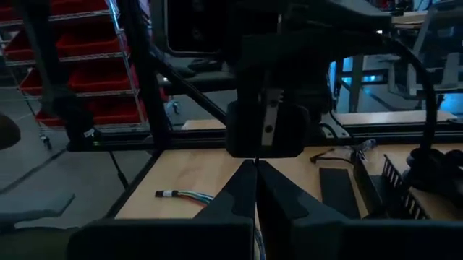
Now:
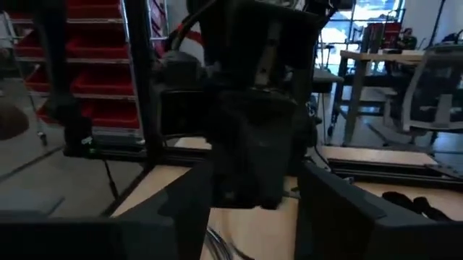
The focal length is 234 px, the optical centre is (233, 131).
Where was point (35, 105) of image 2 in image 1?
[33, 110]
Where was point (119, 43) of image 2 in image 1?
[110, 36]
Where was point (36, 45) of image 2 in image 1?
[25, 47]
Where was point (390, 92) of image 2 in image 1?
[393, 57]
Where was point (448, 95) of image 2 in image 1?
[456, 54]
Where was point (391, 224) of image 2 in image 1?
on the gripper
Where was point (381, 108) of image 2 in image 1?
[384, 76]
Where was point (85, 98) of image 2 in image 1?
[82, 97]
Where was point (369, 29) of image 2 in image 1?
out of view
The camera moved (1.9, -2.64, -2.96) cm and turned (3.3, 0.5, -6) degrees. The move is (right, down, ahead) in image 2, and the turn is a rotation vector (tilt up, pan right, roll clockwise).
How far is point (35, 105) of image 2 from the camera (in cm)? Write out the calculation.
Same point in image 1: (33, 110)
Lens distortion: small
Without the rotation = (33, 110) rotated by (-3.3, -0.5, 6) degrees = (33, 103)
Shift in x = 33 - 35 = -2 px, too small to triangulate
Depth by eye ≈ 219.5 cm
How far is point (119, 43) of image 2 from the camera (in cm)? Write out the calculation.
Same point in image 1: (110, 36)
Lens distortion: small
Without the rotation = (110, 36) rotated by (-3.3, -0.5, 6) degrees = (120, 39)
Shift in y = 39 - 43 = -4 px, too small to triangulate
Depth by eye ≈ 198.1 cm
